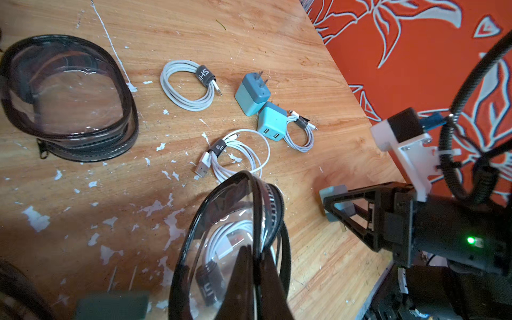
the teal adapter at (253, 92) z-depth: 0.25 m.
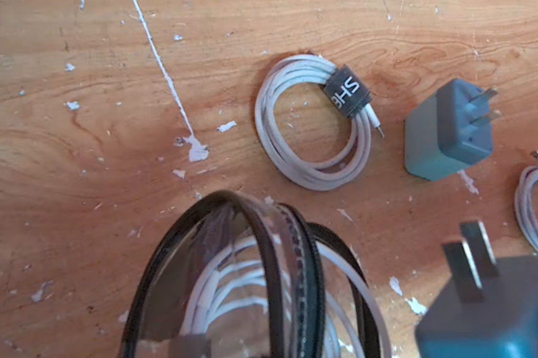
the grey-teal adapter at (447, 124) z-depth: 0.23 m.
